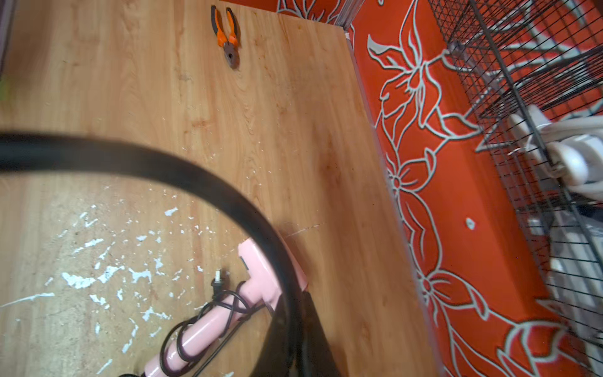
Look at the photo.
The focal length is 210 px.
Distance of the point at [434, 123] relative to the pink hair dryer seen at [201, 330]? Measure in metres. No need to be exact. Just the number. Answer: 0.55
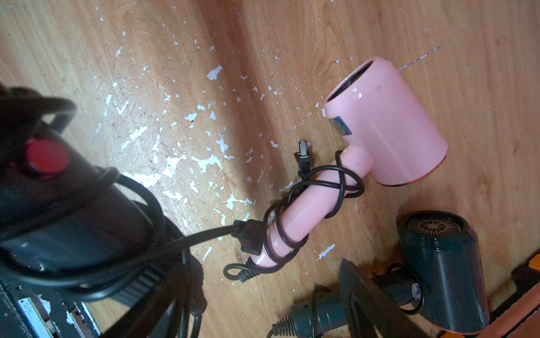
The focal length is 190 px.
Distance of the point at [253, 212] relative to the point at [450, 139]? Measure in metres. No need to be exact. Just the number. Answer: 0.29
